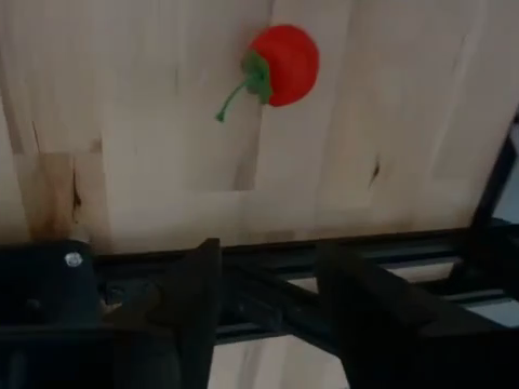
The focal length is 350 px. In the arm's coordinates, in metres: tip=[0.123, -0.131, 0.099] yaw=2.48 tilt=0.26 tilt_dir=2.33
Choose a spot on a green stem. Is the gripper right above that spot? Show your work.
Green stem: at (248, 80)
Spot straight below the gripper: (204, 159)
Gap right in the picture ≈ 0.019 m
Gap up in the picture ≈ 0.048 m
Picture right, in the arm's axes = (cos(yaw), sin(yaw)) = (cos(2.48), sin(2.48)) = (-0.789, 0.614)
Picture up, in the arm's axes = (-sin(yaw), cos(yaw)) = (-0.614, -0.789)
Move = gap right × picture right + gap up × picture up = 0.019 × (-0.789, 0.614) + 0.048 × (-0.614, -0.789) = (-0.044, -0.026) m
Goal = tip + move = (0.123, -0.131) + (-0.044, -0.026) = (0.079, -0.157) m
Length of the move = √((-0.044)² + (-0.026)²) = 0.051 m
Lined up (within 0.02 m)? 0.051 ≥ 0.02, so no
